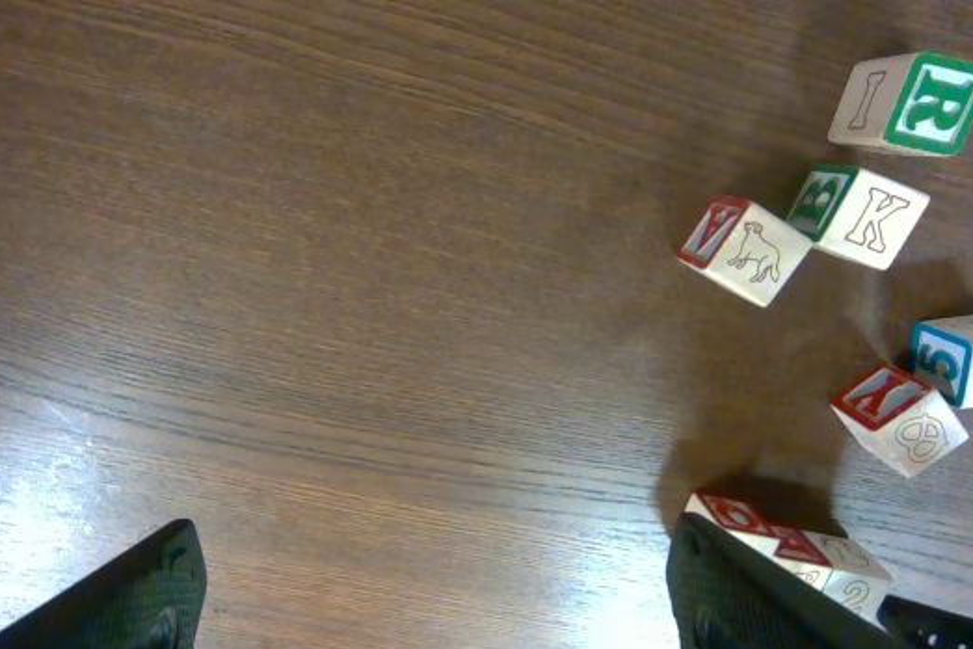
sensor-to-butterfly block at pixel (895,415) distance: 24.5 cm
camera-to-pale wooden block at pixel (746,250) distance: 22.2 cm
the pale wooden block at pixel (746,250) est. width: 3.9 cm
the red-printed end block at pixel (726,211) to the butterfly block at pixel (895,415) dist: 11.3 cm
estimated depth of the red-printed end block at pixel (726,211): 23.0 cm
